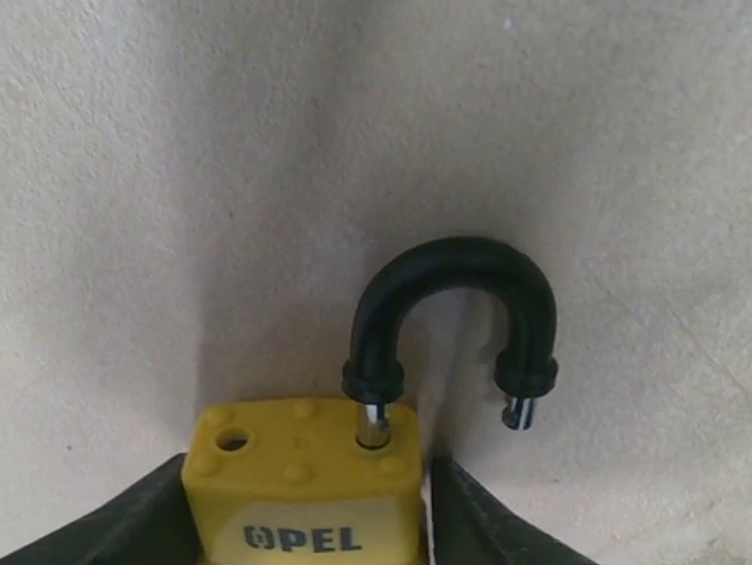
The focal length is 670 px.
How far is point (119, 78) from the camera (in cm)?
9.2
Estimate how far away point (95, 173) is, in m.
0.104
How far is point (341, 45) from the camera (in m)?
0.085
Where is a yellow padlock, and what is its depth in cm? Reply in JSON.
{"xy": [310, 517], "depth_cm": 11.9}
